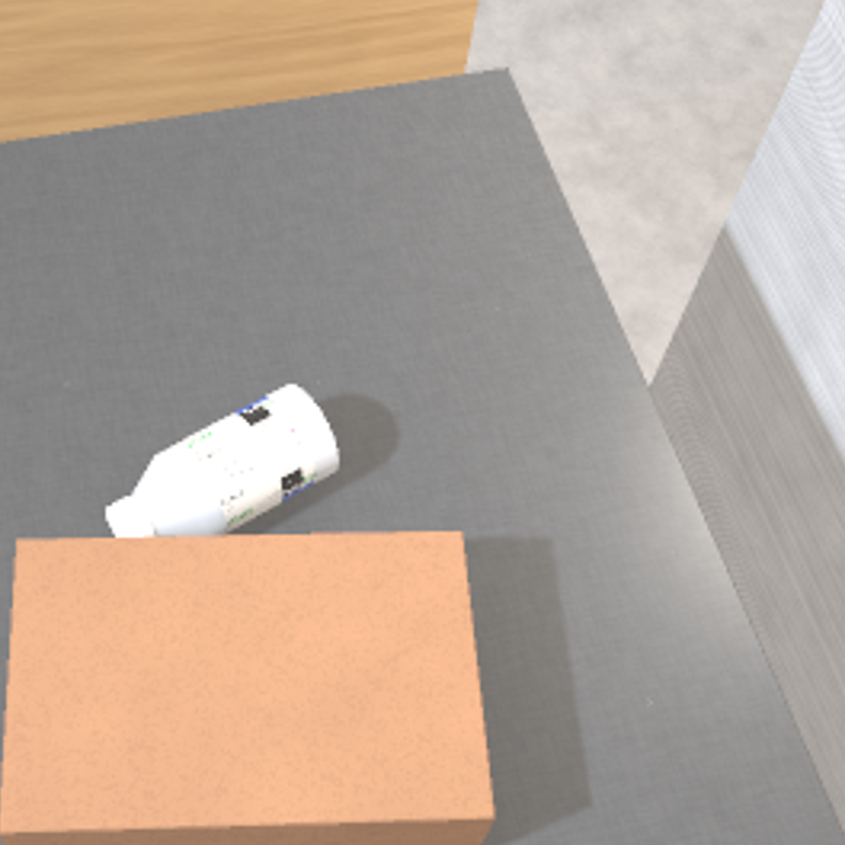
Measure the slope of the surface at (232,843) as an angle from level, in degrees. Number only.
90
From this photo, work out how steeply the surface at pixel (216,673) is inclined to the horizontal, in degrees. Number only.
0
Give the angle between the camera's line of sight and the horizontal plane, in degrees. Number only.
55
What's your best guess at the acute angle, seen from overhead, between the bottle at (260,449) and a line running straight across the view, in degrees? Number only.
37
